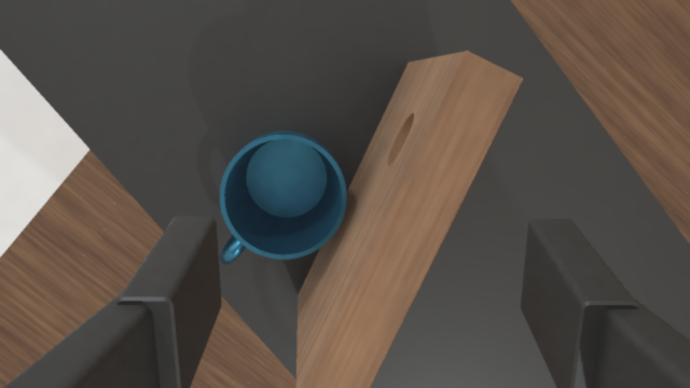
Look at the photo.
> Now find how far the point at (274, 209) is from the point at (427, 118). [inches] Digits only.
8.8
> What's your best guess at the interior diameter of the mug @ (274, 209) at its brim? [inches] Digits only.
3.2
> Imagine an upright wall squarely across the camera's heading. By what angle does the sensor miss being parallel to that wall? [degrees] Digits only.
80
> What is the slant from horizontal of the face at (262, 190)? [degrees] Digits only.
0
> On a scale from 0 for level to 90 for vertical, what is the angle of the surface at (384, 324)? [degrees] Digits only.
0
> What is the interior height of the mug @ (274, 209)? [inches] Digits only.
3.9
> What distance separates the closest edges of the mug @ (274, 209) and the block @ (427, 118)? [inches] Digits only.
0.3
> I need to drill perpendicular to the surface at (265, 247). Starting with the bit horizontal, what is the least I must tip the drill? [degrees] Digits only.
2
